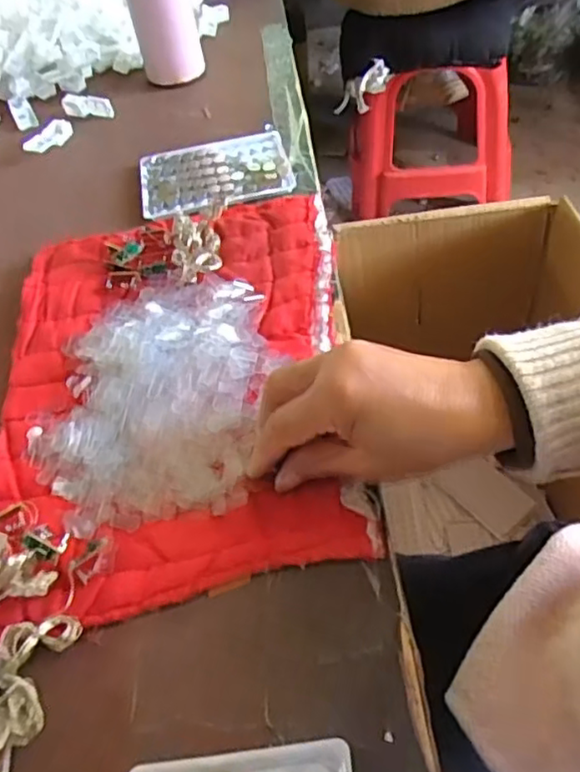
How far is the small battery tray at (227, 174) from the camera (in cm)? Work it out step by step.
Opposite edges: (140, 190), (289, 159)
Real size ≈ 13.5 cm
Size in pixels = sqrt((289 - 140)^2 + (190 - 159)^2) = 152 px
Focal length ≈ 660 px
Depth = focal length * real size / size in pixels = 660 * 13.5 / 152 = 58.6 cm
